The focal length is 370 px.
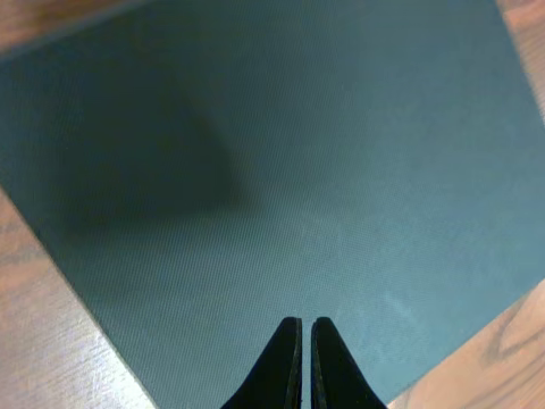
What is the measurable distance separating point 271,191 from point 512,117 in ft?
0.39

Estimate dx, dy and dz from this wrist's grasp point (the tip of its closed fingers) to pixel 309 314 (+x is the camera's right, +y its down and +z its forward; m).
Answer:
(0.007, 0.009, 0.048)

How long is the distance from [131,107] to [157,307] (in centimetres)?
6.8

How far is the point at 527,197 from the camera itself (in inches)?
6.40

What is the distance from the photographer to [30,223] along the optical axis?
0.12m

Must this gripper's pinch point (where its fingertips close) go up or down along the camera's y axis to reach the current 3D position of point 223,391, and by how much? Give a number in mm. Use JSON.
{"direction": "down", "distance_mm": 35}

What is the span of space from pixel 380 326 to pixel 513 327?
216mm

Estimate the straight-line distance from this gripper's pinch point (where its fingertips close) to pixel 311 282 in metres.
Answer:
0.05

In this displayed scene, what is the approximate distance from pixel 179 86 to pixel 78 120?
0.109 ft

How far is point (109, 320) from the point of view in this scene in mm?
129

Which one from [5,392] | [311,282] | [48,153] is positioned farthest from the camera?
[5,392]

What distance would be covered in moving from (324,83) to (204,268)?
0.08 metres

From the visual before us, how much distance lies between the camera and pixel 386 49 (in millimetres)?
145

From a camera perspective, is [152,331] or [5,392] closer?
[152,331]

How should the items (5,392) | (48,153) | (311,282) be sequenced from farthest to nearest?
(5,392), (311,282), (48,153)

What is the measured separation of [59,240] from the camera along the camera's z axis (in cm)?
12.3

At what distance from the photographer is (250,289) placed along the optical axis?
0.14m

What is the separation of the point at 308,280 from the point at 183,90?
0.269 feet

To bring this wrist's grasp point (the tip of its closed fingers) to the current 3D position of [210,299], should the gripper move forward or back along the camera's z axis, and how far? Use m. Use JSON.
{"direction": "forward", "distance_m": 0.040}

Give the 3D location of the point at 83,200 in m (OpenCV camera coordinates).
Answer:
(-0.060, -0.001, 0.124)

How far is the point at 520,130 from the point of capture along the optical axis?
0.16 metres

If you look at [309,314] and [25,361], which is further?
[25,361]

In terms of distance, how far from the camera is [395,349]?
151 mm

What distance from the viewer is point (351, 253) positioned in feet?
0.48

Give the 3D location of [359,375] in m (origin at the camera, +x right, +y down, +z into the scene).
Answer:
(0.015, 0.030, 0.063)

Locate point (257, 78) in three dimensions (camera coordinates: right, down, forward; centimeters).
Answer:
(-0.5, -4.5, 13.3)
